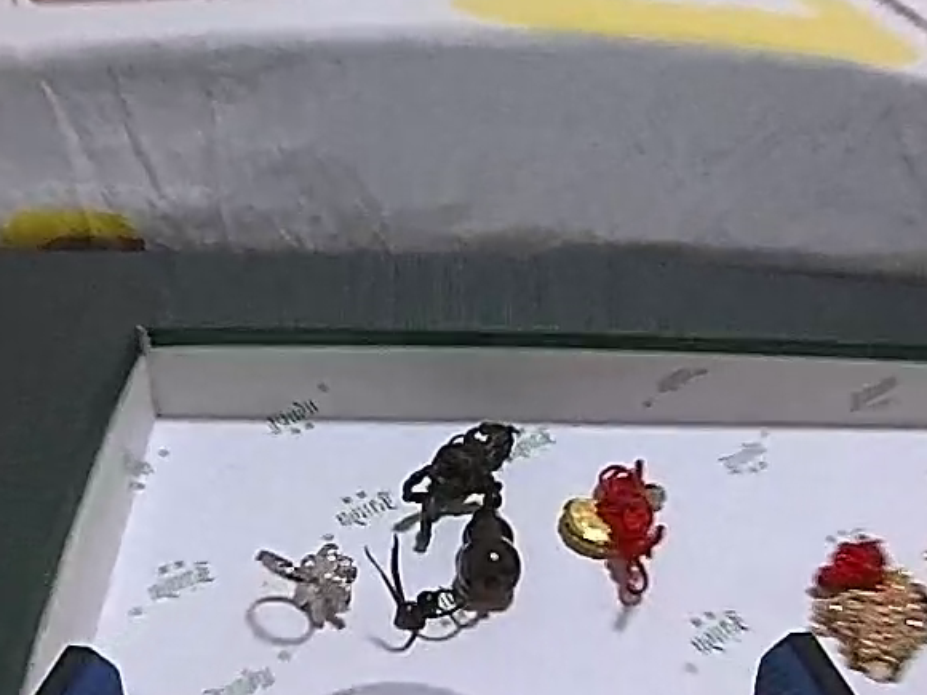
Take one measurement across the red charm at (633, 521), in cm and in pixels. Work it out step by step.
Physical span ≈ 3.6 cm
Edge pixels: (621, 467), (647, 584)
Span in pixels = √((647 − 621)² + (584 − 467)²) = 120 px
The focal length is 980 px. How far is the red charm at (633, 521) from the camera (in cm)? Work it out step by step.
Depth = focal length × physical span ÷ span in pixels = 980 × 3.6 ÷ 120 = 29.4 cm
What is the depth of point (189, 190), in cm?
46.4
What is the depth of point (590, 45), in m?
0.444
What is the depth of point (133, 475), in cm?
29.0
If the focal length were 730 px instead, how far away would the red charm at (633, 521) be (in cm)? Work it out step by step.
Depth = focal length × physical span ÷ span in pixels = 730 × 3.6 ÷ 120 = 21.9 cm
